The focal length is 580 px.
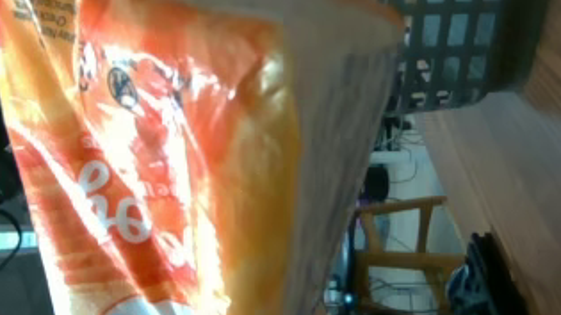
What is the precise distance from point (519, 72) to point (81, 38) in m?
0.492

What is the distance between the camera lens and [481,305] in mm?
532

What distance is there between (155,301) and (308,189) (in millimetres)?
52

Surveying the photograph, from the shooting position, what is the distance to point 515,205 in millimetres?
536

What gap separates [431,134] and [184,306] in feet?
2.312

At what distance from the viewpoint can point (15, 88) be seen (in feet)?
0.345

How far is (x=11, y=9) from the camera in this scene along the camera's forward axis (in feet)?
0.325

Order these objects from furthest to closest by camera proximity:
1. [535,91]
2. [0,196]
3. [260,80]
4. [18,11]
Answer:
[535,91] → [0,196] → [18,11] → [260,80]

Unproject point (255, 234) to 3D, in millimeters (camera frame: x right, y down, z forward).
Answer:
(-3, 10, 77)

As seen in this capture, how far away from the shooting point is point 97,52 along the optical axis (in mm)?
91

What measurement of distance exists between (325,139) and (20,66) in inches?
2.33

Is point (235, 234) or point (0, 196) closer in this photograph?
point (235, 234)

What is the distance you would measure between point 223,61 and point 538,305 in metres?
0.493

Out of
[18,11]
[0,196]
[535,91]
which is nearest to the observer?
[18,11]

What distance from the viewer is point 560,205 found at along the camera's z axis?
46.2cm

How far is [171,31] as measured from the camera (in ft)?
0.260

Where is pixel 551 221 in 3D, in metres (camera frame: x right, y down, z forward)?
(0.217, 0.052, 0.474)

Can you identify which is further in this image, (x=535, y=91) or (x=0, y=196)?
(x=535, y=91)

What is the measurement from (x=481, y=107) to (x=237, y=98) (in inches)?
23.15

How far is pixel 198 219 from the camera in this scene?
0.080 meters

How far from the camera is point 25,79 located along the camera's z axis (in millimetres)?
103

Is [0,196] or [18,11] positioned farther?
[0,196]

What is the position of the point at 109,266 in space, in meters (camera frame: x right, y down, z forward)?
(-0.036, 0.023, 0.118)
